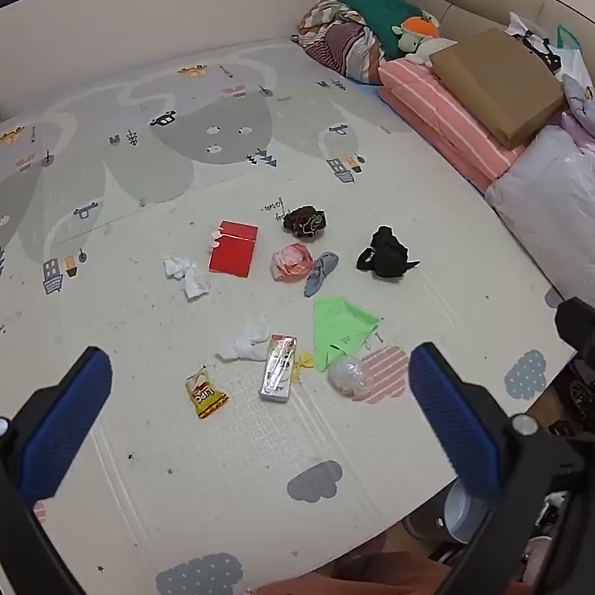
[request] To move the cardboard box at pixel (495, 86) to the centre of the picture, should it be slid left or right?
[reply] left
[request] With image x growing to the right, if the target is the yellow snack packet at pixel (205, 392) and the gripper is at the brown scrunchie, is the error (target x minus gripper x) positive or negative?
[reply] negative
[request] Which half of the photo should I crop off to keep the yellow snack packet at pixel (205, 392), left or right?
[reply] right
